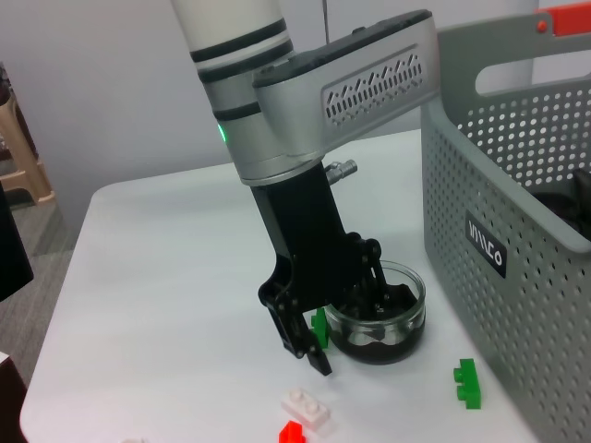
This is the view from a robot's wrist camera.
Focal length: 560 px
Q: If I'm looking through this camera, how far away is pixel (x=146, y=338)?
A: around 46.7 centimetres
Q: Is the camera closer to the beige plastic chair located at (x=18, y=139) than to pixel (x=94, y=401)? Yes or no?
A: no
Q: I want to know how far pixel (x=507, y=356) is from the camera.
A: around 35.1 centimetres
Q: Depth check: is pixel (x=269, y=92) in front of pixel (x=51, y=241) from the camera's point of view? Yes or no?
A: yes
Q: Now determine: pixel (x=238, y=33) or pixel (x=192, y=134), which is farther from the camera?
A: pixel (x=192, y=134)
